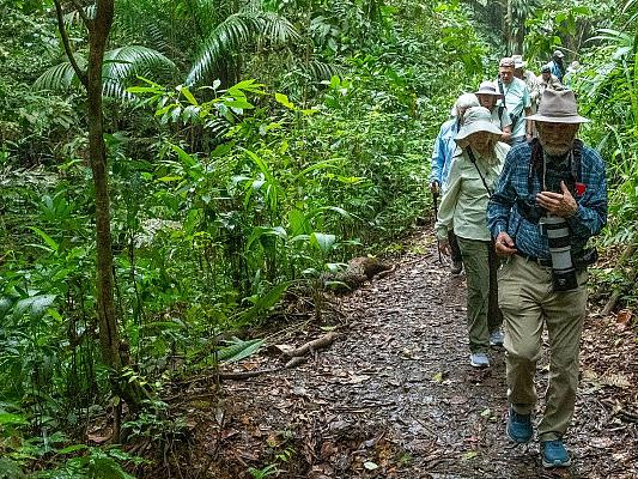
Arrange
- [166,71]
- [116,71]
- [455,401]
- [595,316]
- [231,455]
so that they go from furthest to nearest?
[166,71] → [116,71] → [595,316] → [455,401] → [231,455]

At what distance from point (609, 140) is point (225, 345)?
17.5ft

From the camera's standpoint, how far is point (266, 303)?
4881mm

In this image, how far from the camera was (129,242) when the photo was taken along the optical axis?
5.03 metres

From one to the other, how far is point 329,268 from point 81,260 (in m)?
1.92

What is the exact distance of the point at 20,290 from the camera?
4.50 m

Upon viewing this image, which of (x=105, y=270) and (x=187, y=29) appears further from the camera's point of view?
(x=187, y=29)

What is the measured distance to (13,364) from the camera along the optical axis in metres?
4.36

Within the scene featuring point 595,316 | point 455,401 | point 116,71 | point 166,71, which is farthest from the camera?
point 166,71

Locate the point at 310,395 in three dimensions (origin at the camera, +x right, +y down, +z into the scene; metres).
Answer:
(-0.04, 0.96, 5.36)

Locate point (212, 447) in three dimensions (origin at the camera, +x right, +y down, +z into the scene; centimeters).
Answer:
(-52, 105, 447)

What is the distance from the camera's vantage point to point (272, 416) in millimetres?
4980

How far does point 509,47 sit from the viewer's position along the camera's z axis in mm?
21431

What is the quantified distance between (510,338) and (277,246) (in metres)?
2.96

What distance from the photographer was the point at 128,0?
1244cm

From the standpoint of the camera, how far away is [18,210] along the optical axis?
376 inches

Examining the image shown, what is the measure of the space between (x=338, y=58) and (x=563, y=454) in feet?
33.7

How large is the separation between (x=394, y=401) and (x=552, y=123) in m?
2.19

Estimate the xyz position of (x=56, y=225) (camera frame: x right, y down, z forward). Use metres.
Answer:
(-1.53, -0.08, 5.42)

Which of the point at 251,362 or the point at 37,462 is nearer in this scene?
the point at 37,462

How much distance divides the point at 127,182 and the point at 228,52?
8.02 metres

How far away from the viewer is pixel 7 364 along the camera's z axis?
4.39 m

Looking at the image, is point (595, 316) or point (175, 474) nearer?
point (175, 474)
